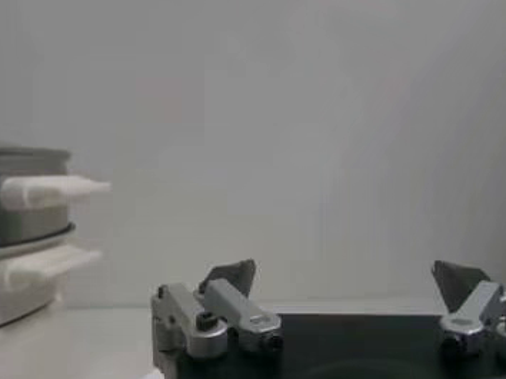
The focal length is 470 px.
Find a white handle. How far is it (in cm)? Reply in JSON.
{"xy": [30, 192], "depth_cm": 33.9}
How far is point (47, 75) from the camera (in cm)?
68.5
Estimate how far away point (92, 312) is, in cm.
67.0
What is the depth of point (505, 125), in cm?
76.5
